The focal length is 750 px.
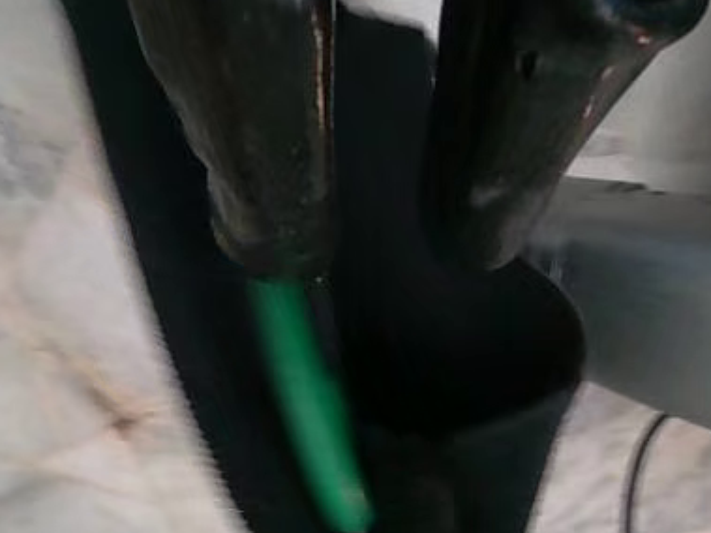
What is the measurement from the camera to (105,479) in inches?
39.71

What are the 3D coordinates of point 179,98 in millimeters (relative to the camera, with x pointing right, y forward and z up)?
(-15, 65, 15)

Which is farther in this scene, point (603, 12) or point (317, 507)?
point (317, 507)

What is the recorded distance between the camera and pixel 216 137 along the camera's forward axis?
0.067m

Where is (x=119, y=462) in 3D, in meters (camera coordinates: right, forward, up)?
(-0.324, 0.999, -0.268)

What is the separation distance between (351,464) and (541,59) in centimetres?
8.5

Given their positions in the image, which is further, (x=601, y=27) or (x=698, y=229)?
(x=698, y=229)

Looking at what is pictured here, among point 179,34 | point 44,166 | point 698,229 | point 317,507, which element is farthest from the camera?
point 44,166

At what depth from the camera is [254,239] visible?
8.2 centimetres

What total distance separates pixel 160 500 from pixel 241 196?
3.507 ft

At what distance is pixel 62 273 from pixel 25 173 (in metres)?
0.126

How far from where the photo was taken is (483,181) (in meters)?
0.080

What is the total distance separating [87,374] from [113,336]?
65 millimetres

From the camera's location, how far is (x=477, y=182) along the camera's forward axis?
8.0 centimetres

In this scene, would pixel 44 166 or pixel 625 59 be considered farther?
pixel 44 166

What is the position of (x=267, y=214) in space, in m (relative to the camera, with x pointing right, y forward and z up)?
(-0.009, 0.076, 0.005)

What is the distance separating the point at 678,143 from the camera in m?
0.923

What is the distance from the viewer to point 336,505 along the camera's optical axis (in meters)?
0.130

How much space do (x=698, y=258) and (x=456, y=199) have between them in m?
0.230

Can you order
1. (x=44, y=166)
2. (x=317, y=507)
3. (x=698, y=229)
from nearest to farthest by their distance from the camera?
(x=317, y=507)
(x=698, y=229)
(x=44, y=166)

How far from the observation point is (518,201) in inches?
3.20

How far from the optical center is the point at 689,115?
0.913 metres
